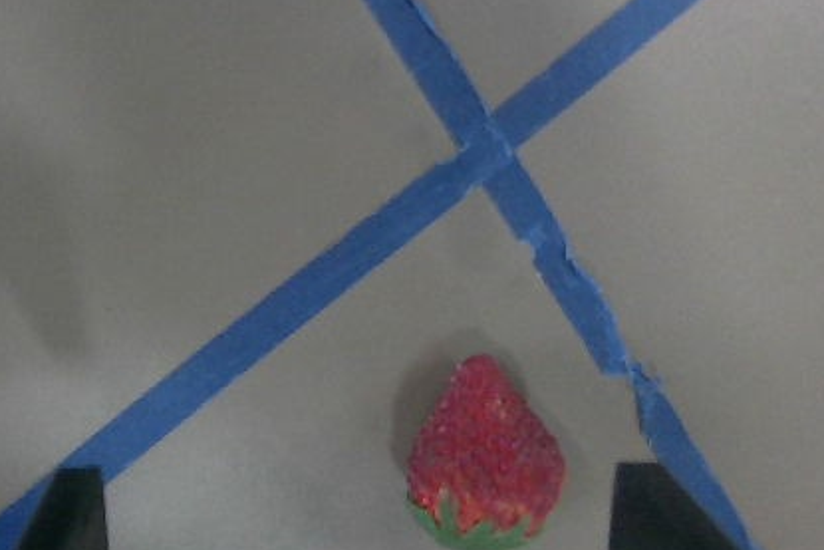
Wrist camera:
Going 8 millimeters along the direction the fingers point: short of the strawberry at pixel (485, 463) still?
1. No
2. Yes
2
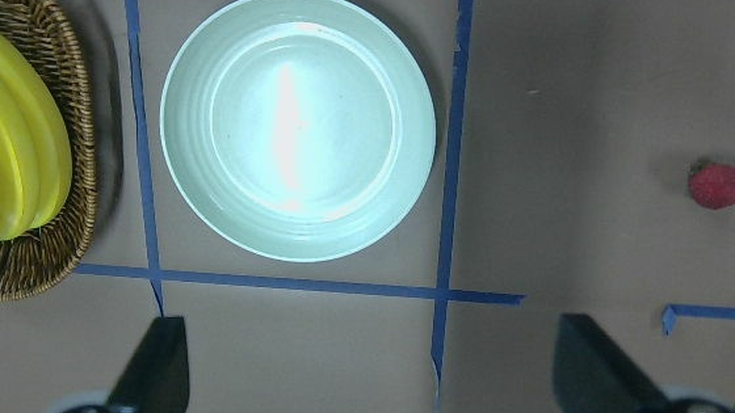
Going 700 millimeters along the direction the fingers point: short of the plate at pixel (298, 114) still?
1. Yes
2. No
2
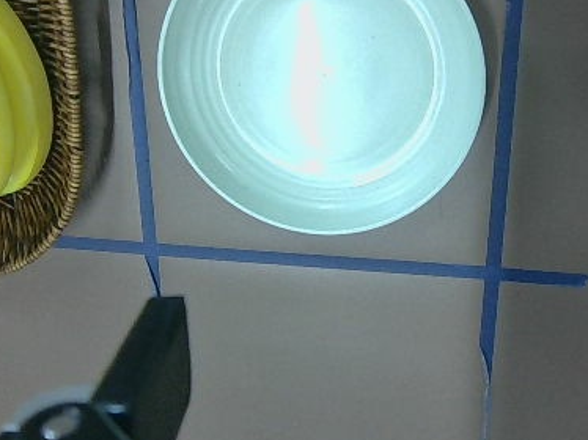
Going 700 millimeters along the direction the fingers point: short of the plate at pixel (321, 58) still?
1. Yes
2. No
2
